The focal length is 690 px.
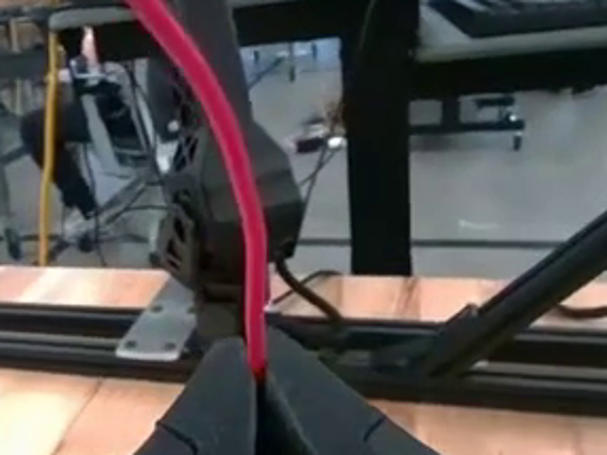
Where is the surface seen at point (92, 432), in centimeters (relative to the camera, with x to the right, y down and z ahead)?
(-14.1, 13.7, 43.8)

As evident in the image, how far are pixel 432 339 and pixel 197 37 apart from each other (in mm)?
241

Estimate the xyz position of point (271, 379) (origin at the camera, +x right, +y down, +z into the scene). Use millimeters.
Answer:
(-4, 19, 87)

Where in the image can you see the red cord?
(252,267)

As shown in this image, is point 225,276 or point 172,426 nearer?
point 172,426

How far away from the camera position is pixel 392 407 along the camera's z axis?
45.6cm

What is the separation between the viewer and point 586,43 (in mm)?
773

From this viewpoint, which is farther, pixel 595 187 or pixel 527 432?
pixel 595 187

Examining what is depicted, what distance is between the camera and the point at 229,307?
0.478 meters

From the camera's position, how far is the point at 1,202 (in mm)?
2451

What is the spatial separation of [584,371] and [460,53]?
425 mm

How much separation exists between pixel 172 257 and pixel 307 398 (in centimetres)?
39.8

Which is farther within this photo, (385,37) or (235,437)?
(385,37)

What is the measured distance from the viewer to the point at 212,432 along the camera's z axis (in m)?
0.070

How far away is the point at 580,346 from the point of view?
1.593ft

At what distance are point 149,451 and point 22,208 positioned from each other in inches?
112.21

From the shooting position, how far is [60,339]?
536 millimetres

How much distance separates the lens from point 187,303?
0.546 m
